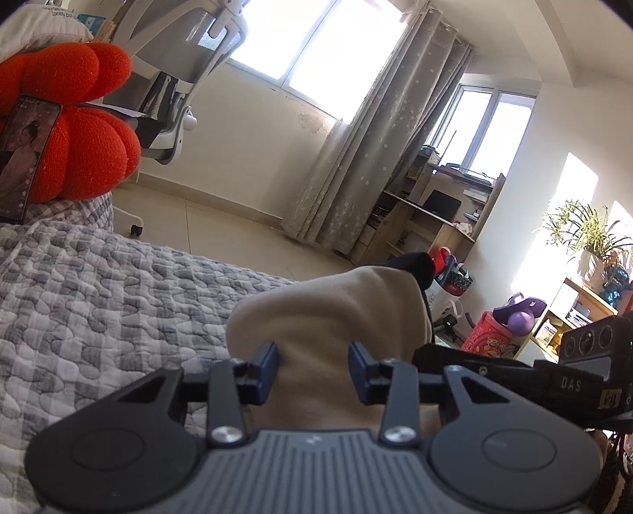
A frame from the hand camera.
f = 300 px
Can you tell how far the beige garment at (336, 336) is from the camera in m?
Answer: Approx. 0.15 m
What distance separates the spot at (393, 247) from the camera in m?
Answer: Approx. 2.53 m
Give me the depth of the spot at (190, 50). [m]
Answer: Approx. 0.70 m
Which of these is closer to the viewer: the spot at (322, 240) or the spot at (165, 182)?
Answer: The spot at (165, 182)
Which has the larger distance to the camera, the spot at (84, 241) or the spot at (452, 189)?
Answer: The spot at (452, 189)
